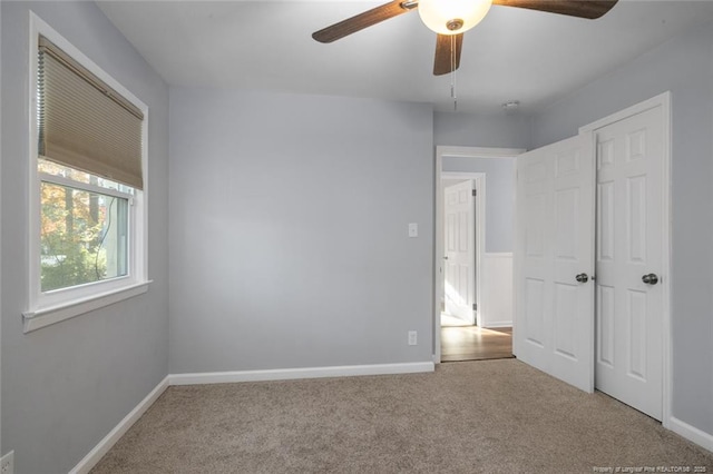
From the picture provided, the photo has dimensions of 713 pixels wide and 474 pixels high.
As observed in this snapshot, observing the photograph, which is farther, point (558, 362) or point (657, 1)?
point (558, 362)

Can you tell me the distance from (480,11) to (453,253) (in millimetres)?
4310

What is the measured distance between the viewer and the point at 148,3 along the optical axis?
1.82m

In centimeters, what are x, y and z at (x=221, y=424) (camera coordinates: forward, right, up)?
(223, -86, -120)

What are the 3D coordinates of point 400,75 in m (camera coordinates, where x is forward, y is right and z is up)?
(2.60, 0.33, 1.21)

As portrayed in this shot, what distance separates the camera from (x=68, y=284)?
1.73 meters

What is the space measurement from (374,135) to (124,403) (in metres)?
2.65

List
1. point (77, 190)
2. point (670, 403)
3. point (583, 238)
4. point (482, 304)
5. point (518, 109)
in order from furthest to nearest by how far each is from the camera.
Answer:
point (482, 304), point (518, 109), point (583, 238), point (670, 403), point (77, 190)

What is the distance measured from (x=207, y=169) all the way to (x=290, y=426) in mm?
2028

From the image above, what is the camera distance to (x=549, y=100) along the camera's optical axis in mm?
3127

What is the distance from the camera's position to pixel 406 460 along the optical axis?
6.11 ft

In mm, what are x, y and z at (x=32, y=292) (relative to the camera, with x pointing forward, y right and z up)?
(1401, -1299, -221)

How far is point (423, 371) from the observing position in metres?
3.10

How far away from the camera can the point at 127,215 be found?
2.30 m

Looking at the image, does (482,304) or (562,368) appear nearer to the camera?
(562,368)

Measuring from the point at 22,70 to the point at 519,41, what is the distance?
2501 mm

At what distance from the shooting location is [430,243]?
10.3 feet

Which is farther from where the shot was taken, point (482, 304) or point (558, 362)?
point (482, 304)

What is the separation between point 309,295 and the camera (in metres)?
2.98

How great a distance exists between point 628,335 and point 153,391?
3.42 metres

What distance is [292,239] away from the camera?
2963 mm

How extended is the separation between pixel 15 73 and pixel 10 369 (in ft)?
3.63

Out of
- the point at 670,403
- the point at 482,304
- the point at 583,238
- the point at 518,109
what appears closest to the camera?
the point at 670,403
